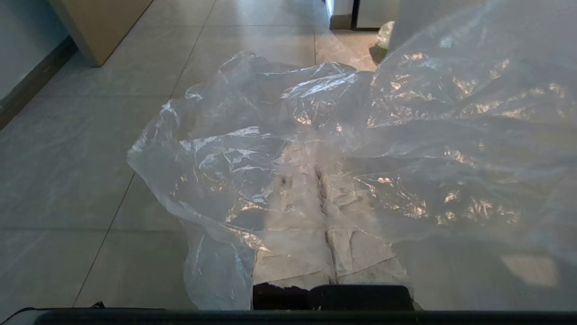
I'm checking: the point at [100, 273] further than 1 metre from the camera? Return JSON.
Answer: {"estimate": false}
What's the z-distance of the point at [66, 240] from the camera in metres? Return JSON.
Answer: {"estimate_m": 0.788}
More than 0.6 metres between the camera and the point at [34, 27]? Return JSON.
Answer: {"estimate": true}
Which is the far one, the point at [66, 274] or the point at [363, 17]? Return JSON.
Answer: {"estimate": "point at [363, 17]"}
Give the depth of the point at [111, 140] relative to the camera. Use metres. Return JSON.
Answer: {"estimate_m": 1.029}
